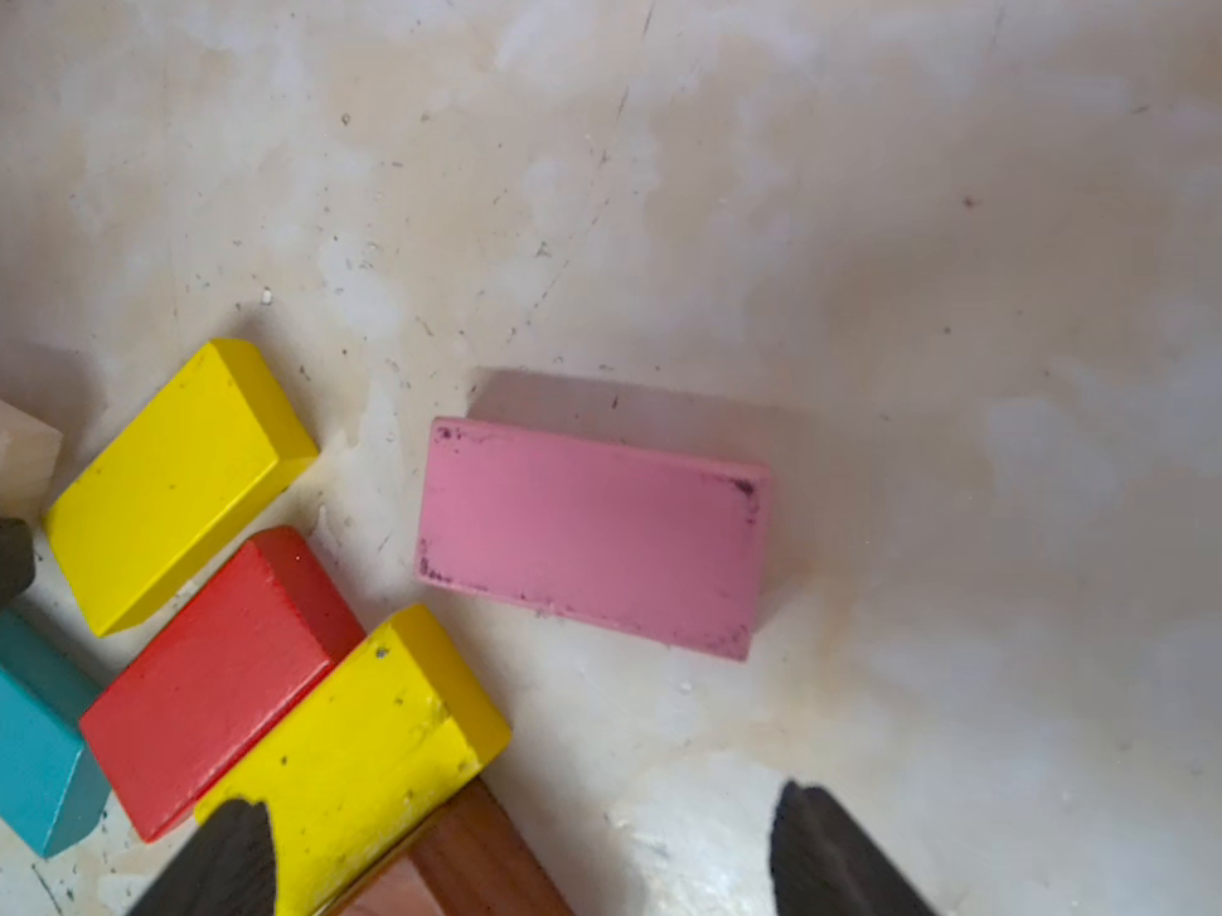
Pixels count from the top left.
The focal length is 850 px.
Q1. Next: overall length of the pink block at (619, 536). In cm, please. Leave out the unit.
A1. 6.2

Q2. Which is closest to the camera between the red block at (266, 625) and the pink block at (619, 536)?
A2. pink block

Q3. gripper aperture needed for the red block at (266, 625) in cm? Leave out the unit.
A3. 3.0

Q4. Looking at this picture, how long is the red block at (266, 625) in cm? Leave out the unit.
A4. 6.4

Q5. Kindly provide the distance between the red block at (266, 625) and the pink block at (619, 536). In cm, please. Leave out the unit.
A5. 7.5

